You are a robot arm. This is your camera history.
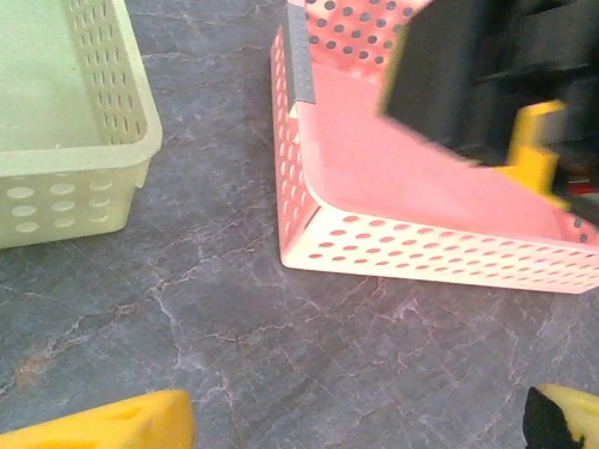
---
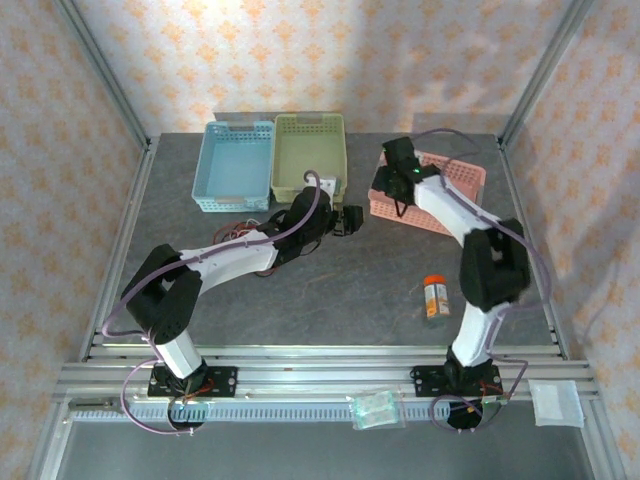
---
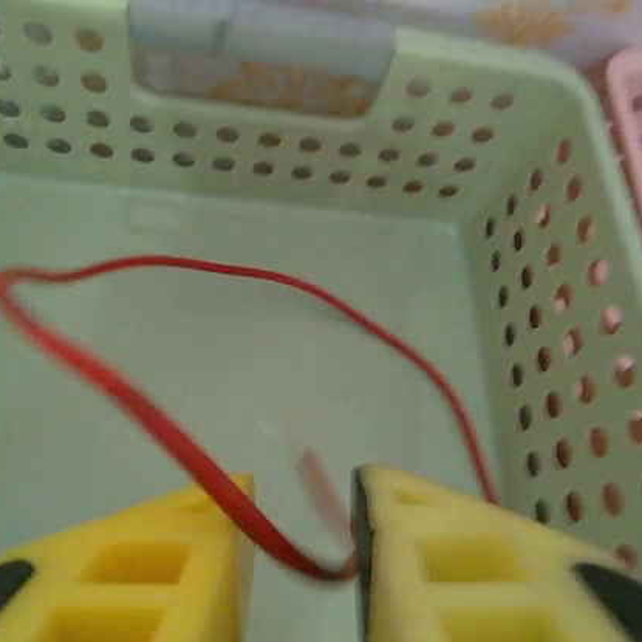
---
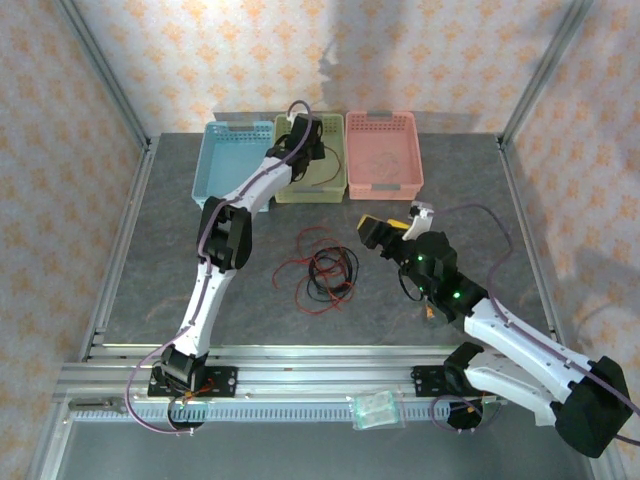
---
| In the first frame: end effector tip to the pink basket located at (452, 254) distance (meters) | 0.20 |
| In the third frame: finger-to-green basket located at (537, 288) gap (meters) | 0.14 |
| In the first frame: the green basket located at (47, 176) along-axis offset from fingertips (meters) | 0.09 |
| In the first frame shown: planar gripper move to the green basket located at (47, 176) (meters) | left: 0.11, up: 0.02 |
